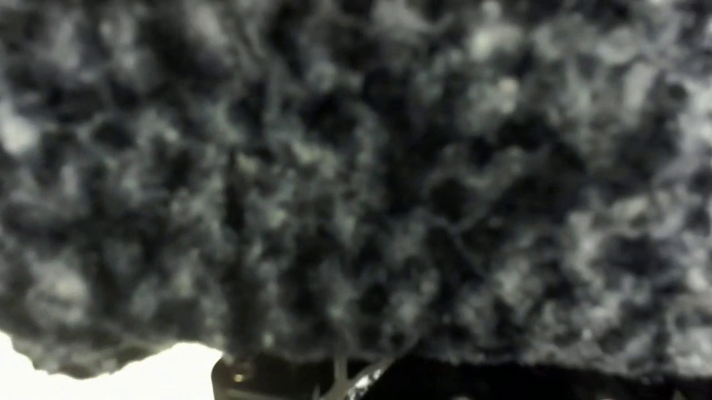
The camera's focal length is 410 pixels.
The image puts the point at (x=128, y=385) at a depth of 24.5 centimetres.
